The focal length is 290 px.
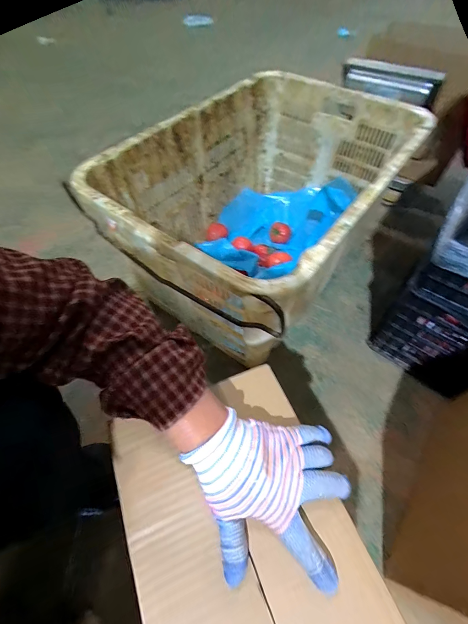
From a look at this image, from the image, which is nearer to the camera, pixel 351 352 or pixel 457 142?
pixel 351 352

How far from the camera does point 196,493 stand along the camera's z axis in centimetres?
28.4

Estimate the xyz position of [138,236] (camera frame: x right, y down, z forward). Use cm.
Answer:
(-15.1, -12.0, 46.4)

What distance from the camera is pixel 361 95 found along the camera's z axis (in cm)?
69.6

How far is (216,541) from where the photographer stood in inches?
10.46

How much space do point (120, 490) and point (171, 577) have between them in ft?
0.278

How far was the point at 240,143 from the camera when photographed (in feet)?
2.707

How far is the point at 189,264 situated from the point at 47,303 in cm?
21.9

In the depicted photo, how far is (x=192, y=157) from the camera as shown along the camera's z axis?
0.714 metres

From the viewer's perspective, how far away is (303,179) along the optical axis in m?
0.938

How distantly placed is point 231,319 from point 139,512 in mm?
278

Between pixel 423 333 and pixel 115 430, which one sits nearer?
pixel 115 430

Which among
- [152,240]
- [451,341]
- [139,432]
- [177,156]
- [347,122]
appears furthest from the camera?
[347,122]

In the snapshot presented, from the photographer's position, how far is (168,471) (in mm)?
294

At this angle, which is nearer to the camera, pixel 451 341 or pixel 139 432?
pixel 139 432

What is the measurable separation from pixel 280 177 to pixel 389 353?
64.3cm

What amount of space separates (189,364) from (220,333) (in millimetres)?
361

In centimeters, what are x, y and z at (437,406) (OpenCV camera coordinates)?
(44.1, 20.5, 63.5)

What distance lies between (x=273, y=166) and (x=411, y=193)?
478mm

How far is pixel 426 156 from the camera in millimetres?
898

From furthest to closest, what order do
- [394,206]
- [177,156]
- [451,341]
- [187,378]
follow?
1. [394,206]
2. [177,156]
3. [451,341]
4. [187,378]

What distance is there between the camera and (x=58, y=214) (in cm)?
110.7

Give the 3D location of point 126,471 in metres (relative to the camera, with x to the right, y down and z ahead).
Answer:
(-0.108, 0.161, 0.294)
